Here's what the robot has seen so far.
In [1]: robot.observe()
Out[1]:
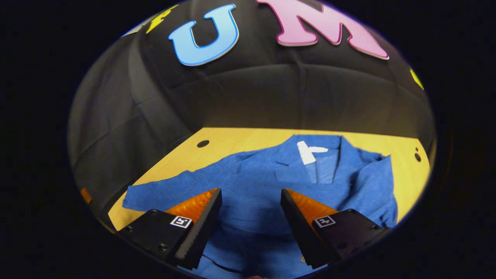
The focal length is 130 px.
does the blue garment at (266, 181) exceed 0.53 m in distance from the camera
No.
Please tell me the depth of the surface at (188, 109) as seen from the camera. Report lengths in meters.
Around 0.542 m.
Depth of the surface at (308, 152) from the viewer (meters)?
Somewhere near 0.289 m.
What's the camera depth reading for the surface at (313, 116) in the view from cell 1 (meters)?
0.356 m from the camera.
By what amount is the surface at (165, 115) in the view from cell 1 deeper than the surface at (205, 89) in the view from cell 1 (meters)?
0.133 m farther.
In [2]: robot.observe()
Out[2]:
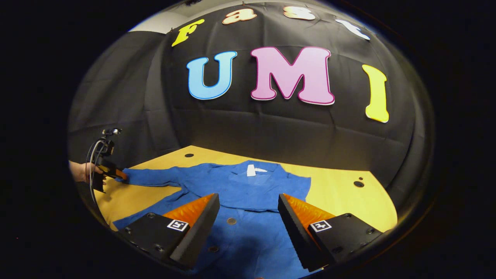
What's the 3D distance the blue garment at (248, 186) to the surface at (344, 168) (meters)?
Roughly 0.483 m in a straight line.
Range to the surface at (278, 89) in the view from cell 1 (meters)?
The surface at (278, 89) in the view from cell 1 sits about 0.337 m away.
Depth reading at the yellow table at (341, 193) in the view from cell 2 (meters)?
About 0.300 m.
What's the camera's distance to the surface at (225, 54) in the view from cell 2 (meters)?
Estimated at 0.459 m.
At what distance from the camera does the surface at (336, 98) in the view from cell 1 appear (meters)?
That's 0.276 m.
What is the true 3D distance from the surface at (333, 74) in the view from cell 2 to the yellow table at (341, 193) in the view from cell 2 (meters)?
Around 0.508 m, point to point.
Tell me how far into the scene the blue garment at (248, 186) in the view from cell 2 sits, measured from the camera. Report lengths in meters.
0.379 m from the camera.
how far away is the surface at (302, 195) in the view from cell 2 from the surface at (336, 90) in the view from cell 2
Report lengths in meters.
0.455 m
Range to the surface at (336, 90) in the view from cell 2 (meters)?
Somewhere near 0.357 m.
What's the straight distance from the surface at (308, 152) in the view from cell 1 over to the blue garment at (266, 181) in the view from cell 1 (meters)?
They're about 0.142 m apart.
